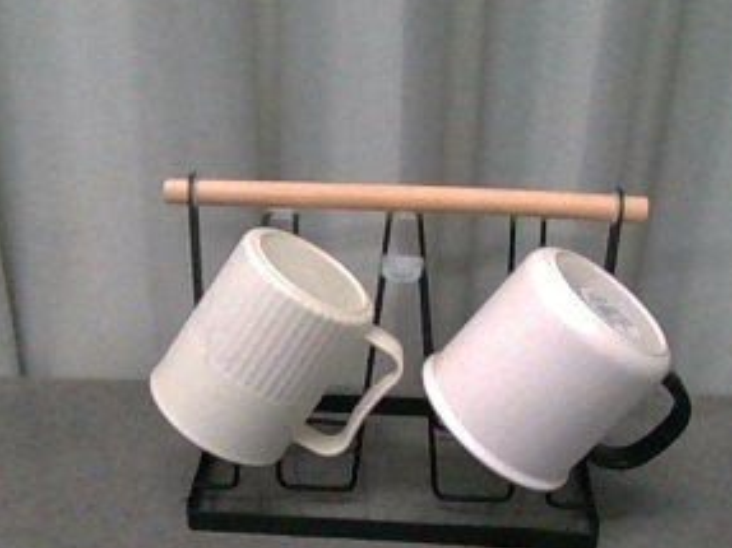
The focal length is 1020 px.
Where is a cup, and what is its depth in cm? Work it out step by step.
Pixel: (279, 327)
Opposite edges: (220, 457), (346, 269)
Apparent size = sqrt((346 - 220)**2 + (457 - 269)**2) = 226 px
True size ~ 11.5 cm
Distance = focal length * true size / apparent size = 1020 * 11.5 / 226 = 51.9 cm
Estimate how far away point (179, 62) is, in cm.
59.4
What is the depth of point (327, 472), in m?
0.602
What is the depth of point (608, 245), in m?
0.540
